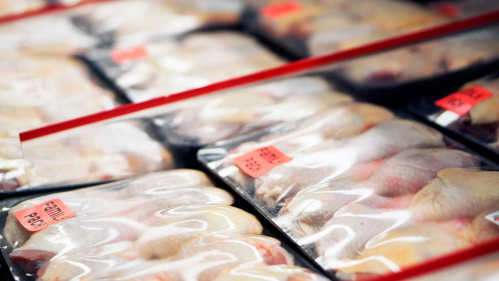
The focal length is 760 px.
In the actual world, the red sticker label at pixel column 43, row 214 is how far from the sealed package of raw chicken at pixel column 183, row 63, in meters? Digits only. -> 0.368
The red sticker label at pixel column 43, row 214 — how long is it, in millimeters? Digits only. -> 48
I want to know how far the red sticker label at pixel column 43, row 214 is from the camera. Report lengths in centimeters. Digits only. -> 67.6
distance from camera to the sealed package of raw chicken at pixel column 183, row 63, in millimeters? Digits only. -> 990
